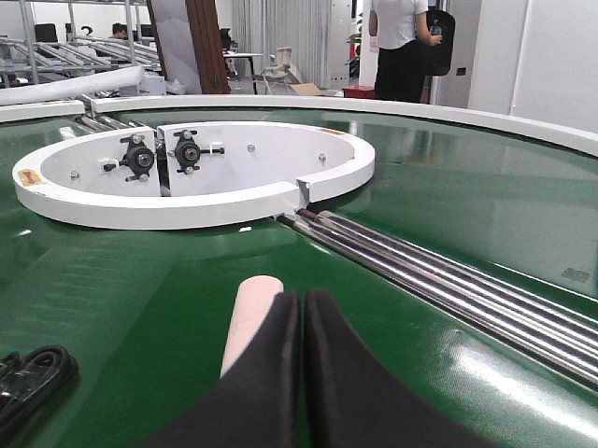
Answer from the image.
Pixel (x=517, y=271) is less than 0.86 metres from camera, true? Answer: yep
Pixel (x=32, y=115) is less than 3 metres from camera, true? Answer: yep
Pixel (x=251, y=392) is less than 0.14 metres from camera, true? Answer: yep
Pixel (x=546, y=80) is less than 7.4 metres from camera, true? Answer: yep
Pixel (x=505, y=125) is less than 0.7 metres from camera, true? Answer: nope
Pixel (x=444, y=128) is less than 1 metre from camera, true? Answer: nope
